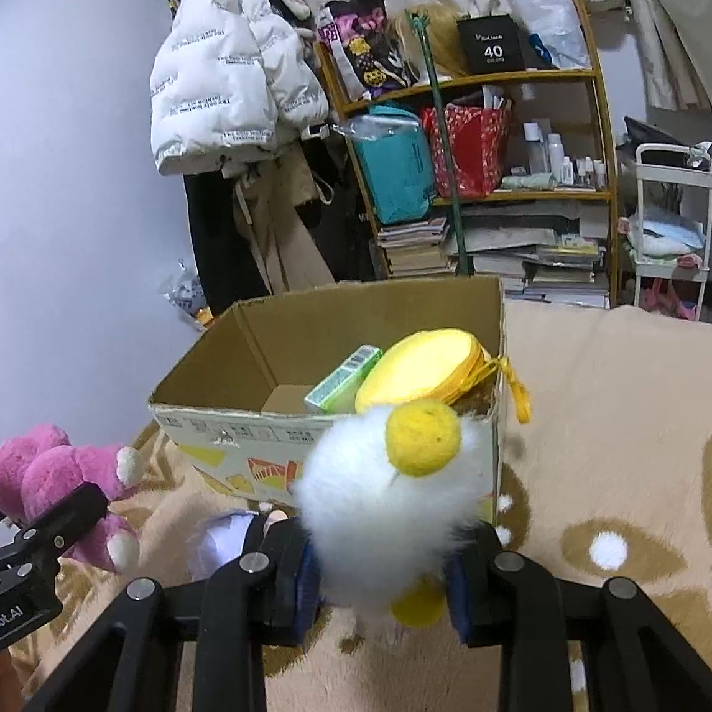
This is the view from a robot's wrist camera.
**Would the brownish cloth near (x=701, y=462) need to be nudged right or left to be horizontally centred in the image?**
Left

**Compared to the white fluffy toy, is the cardboard box near (x=252, y=443) more to the left or to the right in this photo?**
Left

**To be at the brownish cloth near (x=701, y=462), must the white fluffy toy go farther from the camera or closer to it?**
Farther

